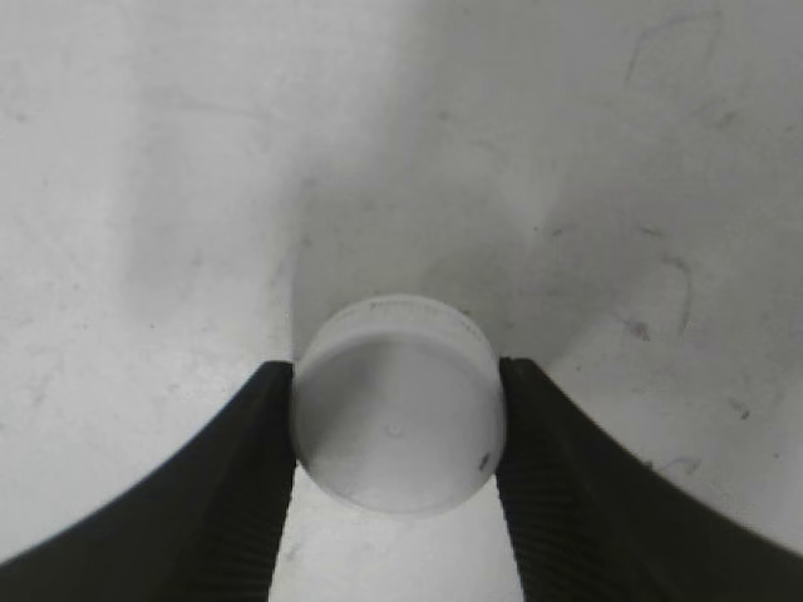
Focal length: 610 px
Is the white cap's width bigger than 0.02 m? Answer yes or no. Yes
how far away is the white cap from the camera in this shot Maybe 0.107 m.
